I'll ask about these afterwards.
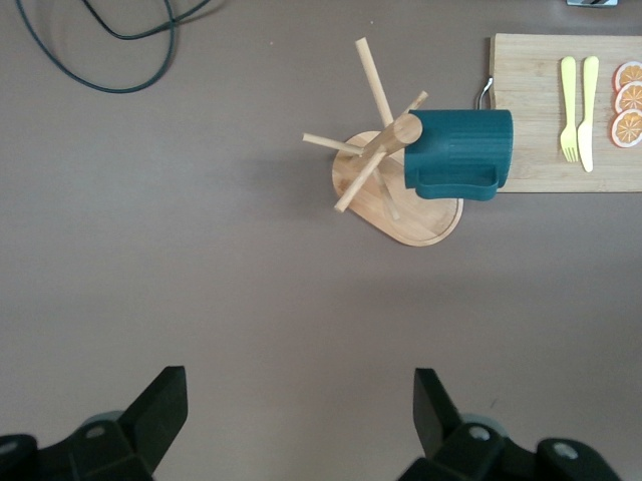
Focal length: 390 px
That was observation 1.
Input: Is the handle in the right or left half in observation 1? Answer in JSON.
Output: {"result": "right"}
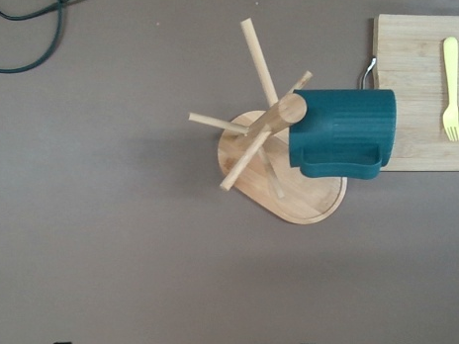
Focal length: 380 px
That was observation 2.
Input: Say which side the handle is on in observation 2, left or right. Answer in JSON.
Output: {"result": "right"}
